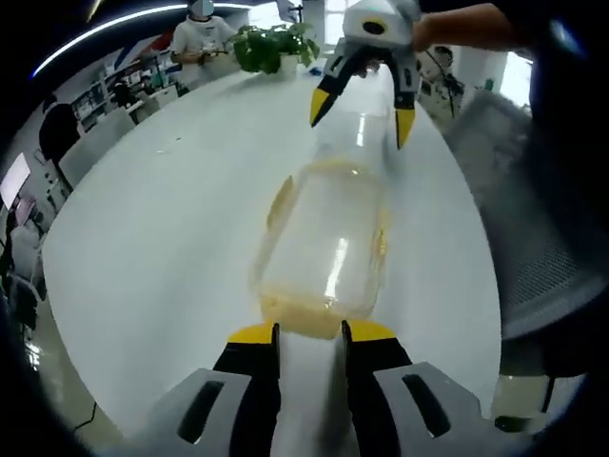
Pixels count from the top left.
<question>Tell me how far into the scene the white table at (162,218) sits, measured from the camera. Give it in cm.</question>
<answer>21.6</answer>
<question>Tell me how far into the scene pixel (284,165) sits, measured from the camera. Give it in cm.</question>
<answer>26.6</answer>
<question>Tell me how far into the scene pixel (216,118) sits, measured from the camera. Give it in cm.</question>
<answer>41.9</answer>
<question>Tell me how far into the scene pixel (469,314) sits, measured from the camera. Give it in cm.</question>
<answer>13.5</answer>
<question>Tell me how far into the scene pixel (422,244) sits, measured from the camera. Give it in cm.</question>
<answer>18.6</answer>
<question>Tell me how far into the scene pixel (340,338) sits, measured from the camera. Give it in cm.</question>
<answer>13.7</answer>
